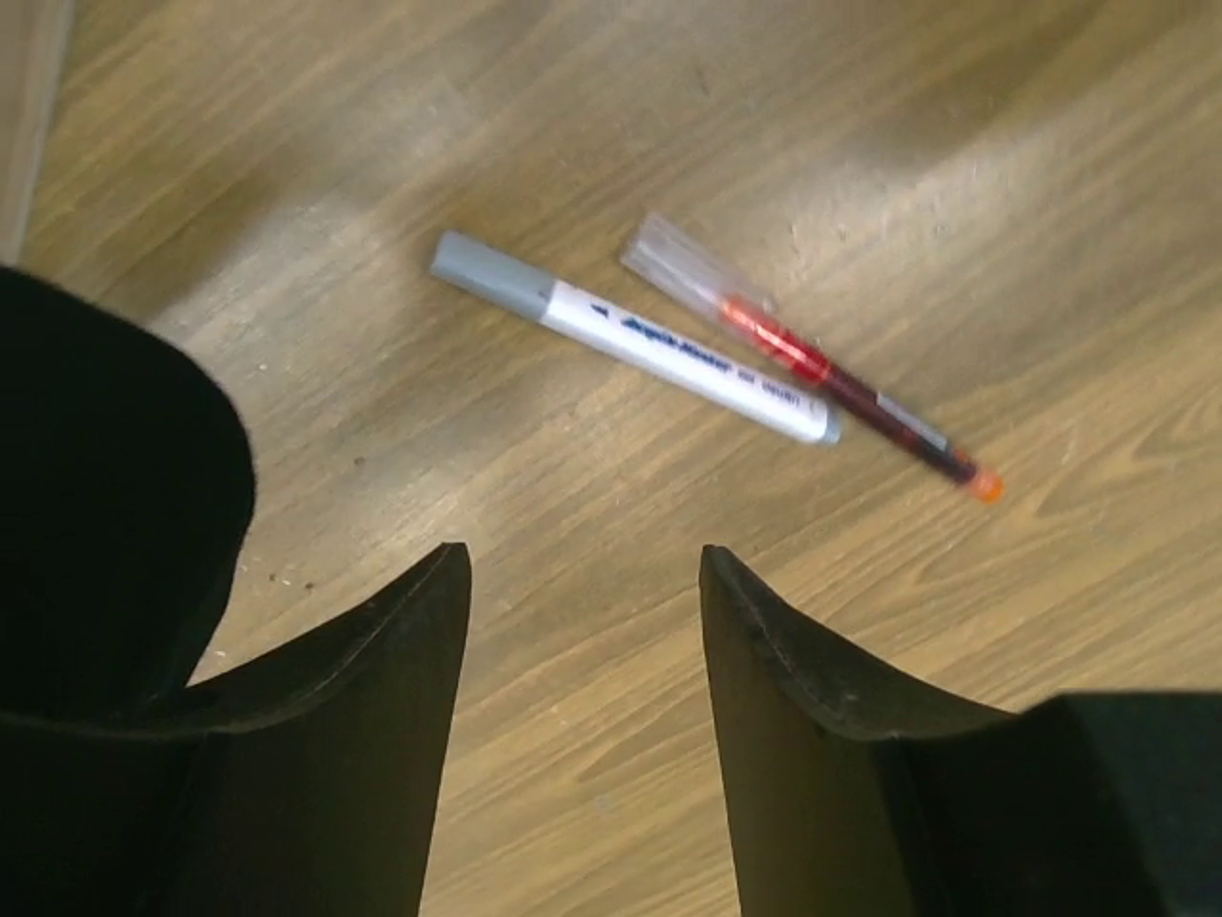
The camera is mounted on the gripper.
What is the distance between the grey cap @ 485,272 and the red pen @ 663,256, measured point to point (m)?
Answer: 0.05 m.
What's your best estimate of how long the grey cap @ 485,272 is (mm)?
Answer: 30 mm.
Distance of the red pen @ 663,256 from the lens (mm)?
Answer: 196 mm.
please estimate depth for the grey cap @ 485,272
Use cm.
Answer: 19 cm.
